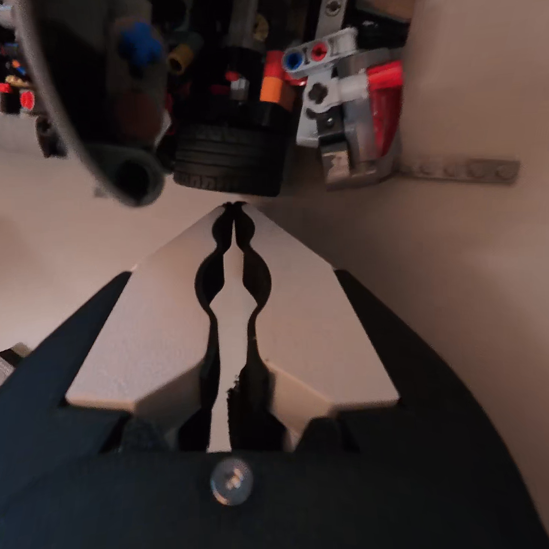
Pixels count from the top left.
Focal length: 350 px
Would you say point (90, 92) sits under 5.5 in away from the camera?
Yes
Would point (271, 475) be more than 1 in from the camera in this shot?
Yes
Point (236, 61) is how far from the camera, in inches?
4.2 in
